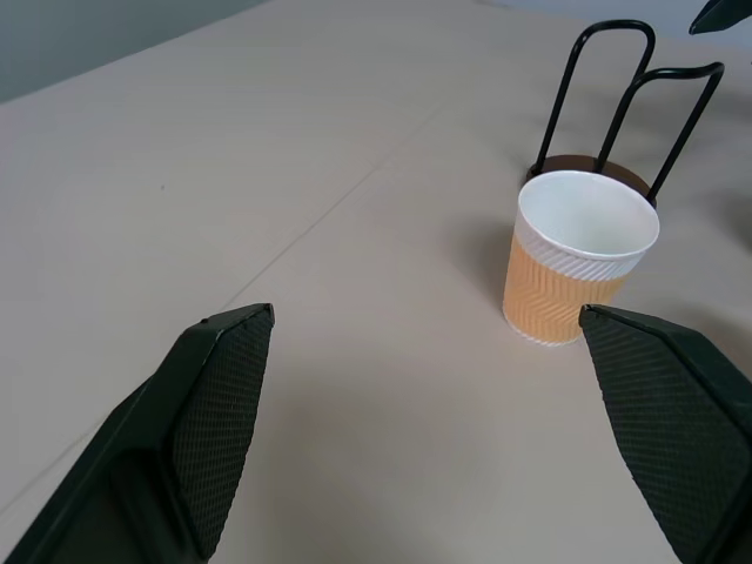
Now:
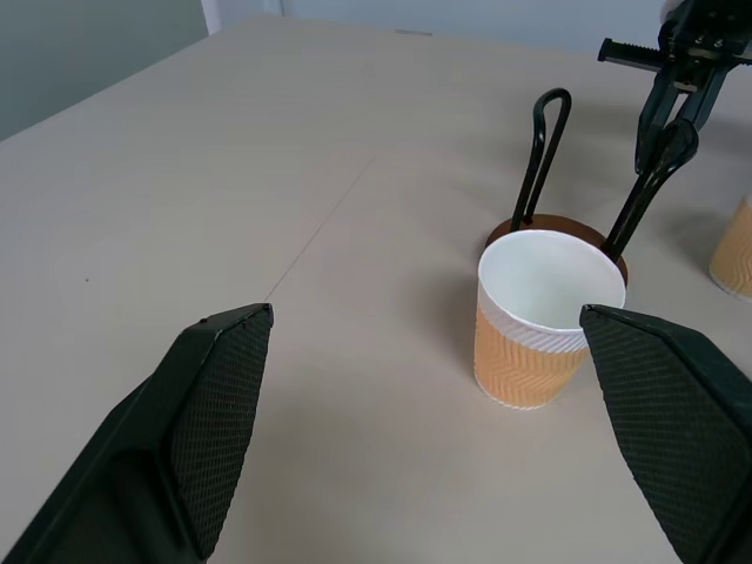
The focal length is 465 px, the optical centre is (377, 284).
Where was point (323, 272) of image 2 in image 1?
[373, 210]
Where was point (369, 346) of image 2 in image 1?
[409, 277]
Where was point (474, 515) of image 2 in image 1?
[489, 429]
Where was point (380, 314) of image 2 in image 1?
[422, 251]
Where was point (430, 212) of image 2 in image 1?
[482, 167]
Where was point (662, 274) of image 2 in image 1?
[710, 245]
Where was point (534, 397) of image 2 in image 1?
[561, 334]
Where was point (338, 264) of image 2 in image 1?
[388, 205]
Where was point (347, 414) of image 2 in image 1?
[381, 331]
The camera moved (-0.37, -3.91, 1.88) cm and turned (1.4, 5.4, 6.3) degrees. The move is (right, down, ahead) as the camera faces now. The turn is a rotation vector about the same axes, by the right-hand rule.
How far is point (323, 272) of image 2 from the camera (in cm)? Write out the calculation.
Match in image 1: (373, 210)
Lens distortion: small
Corrected for the turn = (373, 210) rotated by (-1.4, -5.4, -6.3) degrees = (322, 224)
Shift in y = 224 − 272 = -48 px
Pixels from centre = 224 − 284 = -60 px
Depth = (focal length × move down − pixels from centre × move ahead) / shift = (465 × (-3.91) − (-60) × 1.88) / (-48) = (-1818.15 − (-112.8)) / (-48) = -1705.35 / (-48) = 35.5 cm
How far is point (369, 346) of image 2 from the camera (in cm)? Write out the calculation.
Match in image 1: (409, 277)
Lens distortion: small
Corrected for the turn = (409, 277) rotated by (-1.4, -5.4, -6.3) degrees = (365, 287)
Shift in y = 287 − 346 = -59 px
Pixels from centre = 287 − 284 = 3 px
Depth = (focal length × move down − pixels from centre × move ahead) / shift = (465 × (-3.91) − 3 × 1.88) / (-59) = (-1818.15 − 5.64) / (-59) = -1823.79 / (-59) = 30.9 cm
